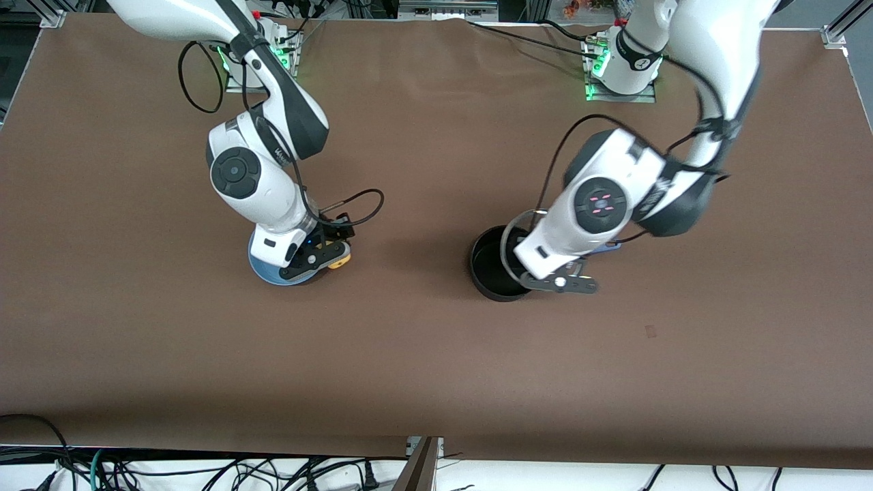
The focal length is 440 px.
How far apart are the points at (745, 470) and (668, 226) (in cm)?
72.4
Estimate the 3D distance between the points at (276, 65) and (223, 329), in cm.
67.0
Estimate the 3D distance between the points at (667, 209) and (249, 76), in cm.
111.9
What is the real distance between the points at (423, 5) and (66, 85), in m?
1.514
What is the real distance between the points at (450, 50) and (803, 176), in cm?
100.8
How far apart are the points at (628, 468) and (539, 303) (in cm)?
39.4
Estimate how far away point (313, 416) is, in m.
0.978
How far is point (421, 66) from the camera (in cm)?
126.7
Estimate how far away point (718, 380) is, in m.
1.006
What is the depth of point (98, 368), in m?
1.016
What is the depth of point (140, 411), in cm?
98.4
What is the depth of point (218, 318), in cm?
105.0
